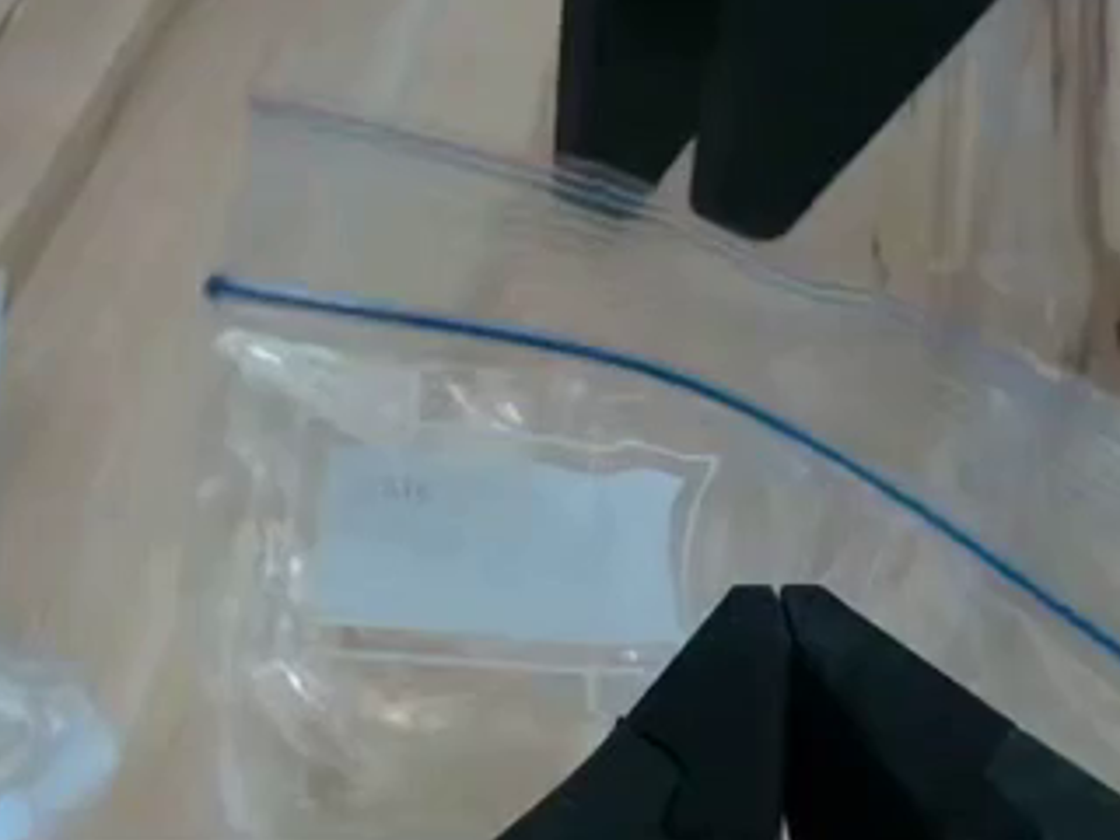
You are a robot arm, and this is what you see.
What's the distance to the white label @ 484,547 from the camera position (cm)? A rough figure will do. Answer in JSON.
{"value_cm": 21}

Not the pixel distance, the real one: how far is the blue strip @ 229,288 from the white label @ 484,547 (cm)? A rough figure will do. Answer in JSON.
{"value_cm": 10}

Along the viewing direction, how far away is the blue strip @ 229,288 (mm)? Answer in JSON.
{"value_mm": 257}

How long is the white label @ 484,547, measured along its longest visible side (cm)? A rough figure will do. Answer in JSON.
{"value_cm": 7}

